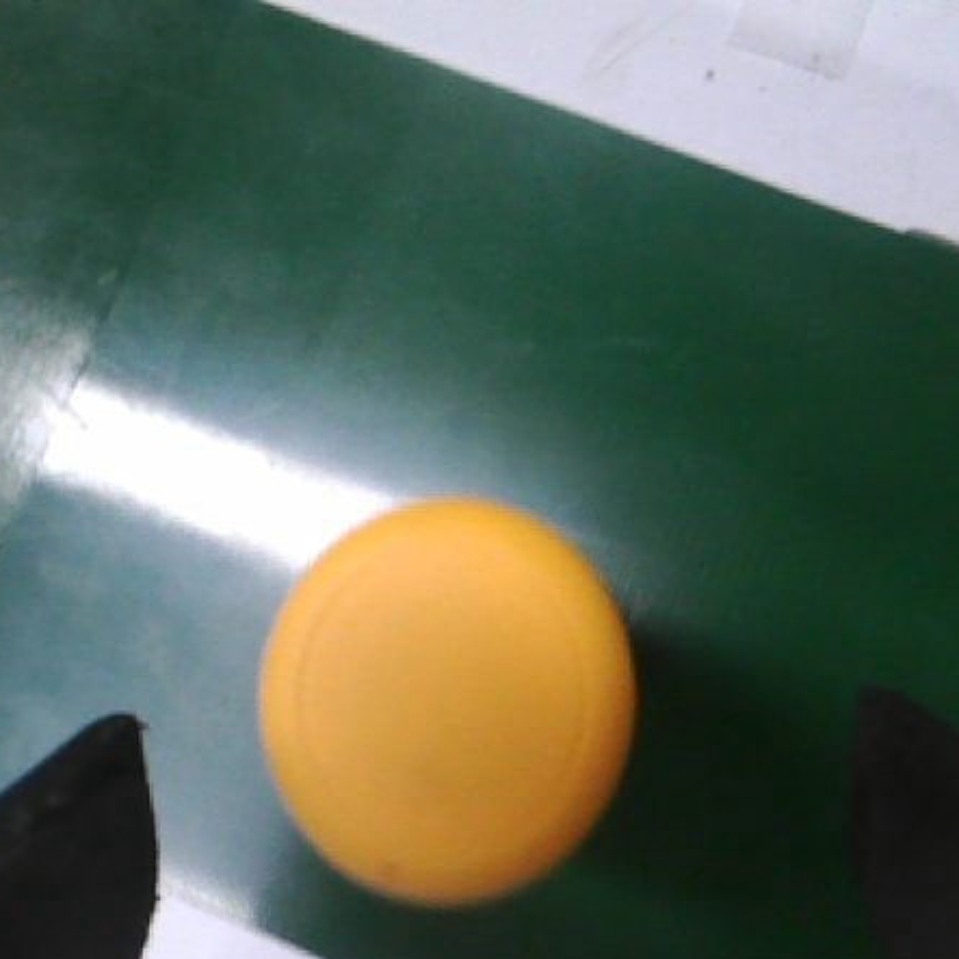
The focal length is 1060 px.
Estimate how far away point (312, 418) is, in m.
0.187
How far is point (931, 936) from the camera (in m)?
0.098
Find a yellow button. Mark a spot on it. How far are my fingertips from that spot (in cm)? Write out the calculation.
Where the fingertips would meet: pixel (516, 787), depth ≈ 11.7 cm
Yellow button: pixel (449, 680), depth ≈ 11.9 cm
Forward = object depth - fingertip depth = 11.9 - 11.7 = 0.2 cm
Right of the fingertips ≈ -0.7 cm
Down from the fingertips ≈ -1.1 cm
Total distance = sqrt(forward^2 + right^2 + down^2) = sqrt(0.2^2 + (-0.7)^2 + (-1.1)^2) = 1.3 cm
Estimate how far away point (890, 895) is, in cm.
10.6
